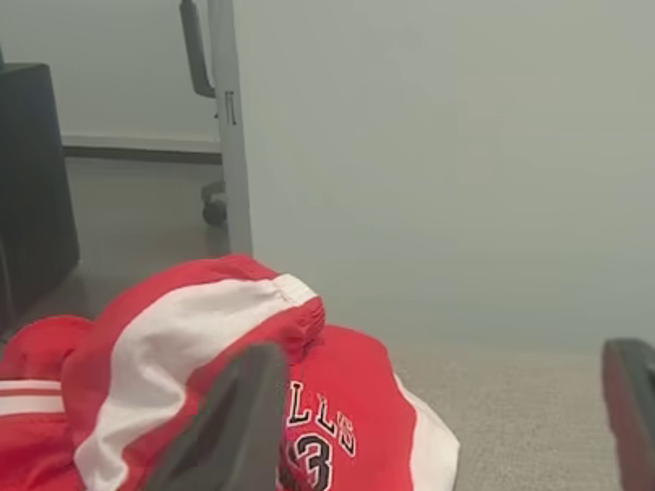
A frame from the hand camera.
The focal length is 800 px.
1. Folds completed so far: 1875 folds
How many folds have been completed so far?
1875 folds
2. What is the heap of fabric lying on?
The heap of fabric is lying on the floor.
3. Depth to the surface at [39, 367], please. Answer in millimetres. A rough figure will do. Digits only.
389
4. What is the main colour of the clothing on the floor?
Red
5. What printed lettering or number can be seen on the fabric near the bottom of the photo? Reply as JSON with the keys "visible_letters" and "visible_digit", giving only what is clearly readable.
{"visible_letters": "LLS", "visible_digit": "3"}
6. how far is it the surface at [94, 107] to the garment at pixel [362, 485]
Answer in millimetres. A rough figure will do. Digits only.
3336
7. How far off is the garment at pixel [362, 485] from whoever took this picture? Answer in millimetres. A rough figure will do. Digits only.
311
